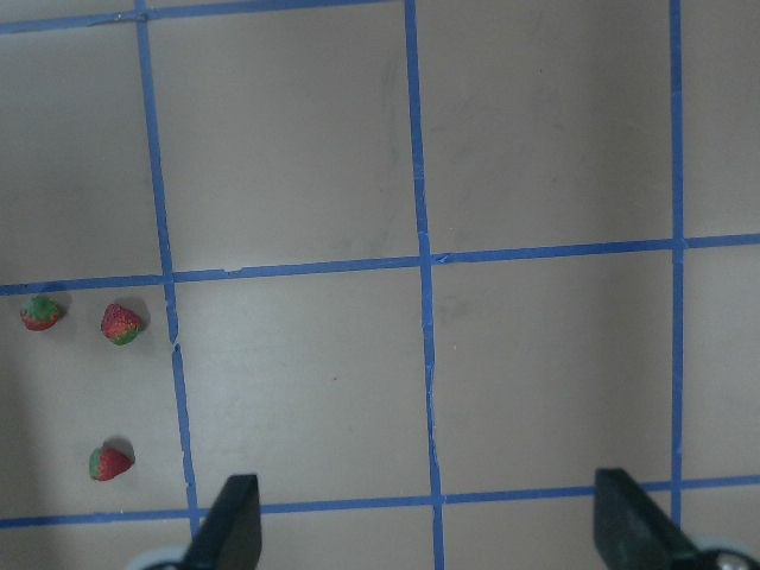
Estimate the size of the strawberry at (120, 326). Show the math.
True size ≈ 3.2 cm
Opposite edges: (103, 317), (135, 334)
Size in the image = √((135 - 103)² + (334 - 317)²) = 36 px
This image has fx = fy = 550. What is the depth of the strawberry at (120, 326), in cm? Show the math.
Distance from the camera = focal length · true size / size in the image = 550 · 3.2 / 36 = 48.9 cm
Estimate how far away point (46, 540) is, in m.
0.555
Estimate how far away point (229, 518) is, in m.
0.122
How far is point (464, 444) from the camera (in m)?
0.538
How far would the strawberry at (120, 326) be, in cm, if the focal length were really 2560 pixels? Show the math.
Distance from the camera = focal length · true size / size in the image = 2560 · 3.2 / 36 = 227.6 cm
